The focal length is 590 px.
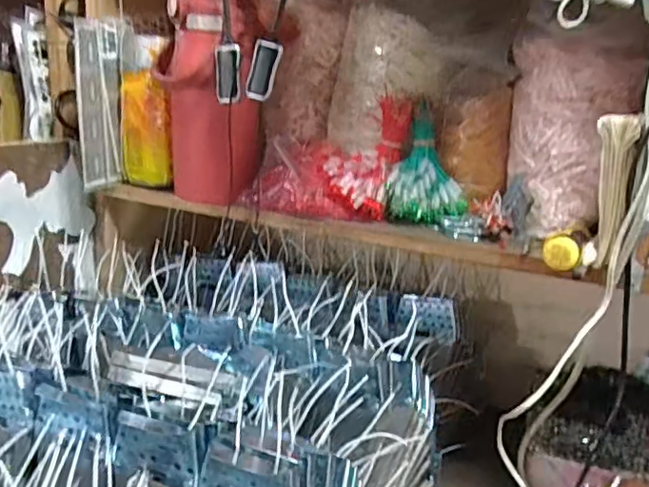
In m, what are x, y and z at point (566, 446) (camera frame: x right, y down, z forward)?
(0.275, 0.230, 0.664)

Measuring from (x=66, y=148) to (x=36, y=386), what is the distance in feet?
1.098

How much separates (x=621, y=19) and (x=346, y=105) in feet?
0.915

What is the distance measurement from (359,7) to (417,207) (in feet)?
0.746

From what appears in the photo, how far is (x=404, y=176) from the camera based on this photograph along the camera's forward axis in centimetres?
58.9

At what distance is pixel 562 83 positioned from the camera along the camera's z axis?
21.90 inches

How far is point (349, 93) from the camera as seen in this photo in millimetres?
645

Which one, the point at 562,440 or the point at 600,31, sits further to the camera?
the point at 562,440

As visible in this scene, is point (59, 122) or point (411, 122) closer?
point (411, 122)

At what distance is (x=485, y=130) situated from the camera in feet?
1.991

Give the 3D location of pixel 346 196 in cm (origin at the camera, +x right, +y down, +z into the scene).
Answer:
(2.3, -4.8, 59.7)

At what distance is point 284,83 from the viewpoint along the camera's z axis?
0.678 m

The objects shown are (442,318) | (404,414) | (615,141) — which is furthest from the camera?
(442,318)

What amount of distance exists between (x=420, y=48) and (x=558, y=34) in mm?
135

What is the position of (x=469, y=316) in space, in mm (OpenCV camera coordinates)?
(199, 100, 801)

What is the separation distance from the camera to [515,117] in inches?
23.97

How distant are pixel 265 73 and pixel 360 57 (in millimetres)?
127

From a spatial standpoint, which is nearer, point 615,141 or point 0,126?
point 615,141

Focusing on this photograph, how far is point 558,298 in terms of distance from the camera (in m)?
0.782

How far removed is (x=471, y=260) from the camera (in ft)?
1.805

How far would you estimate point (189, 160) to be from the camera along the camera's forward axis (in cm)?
62.8

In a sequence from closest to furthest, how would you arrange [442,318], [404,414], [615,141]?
[615,141], [404,414], [442,318]

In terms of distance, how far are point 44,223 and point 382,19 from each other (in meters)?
0.435
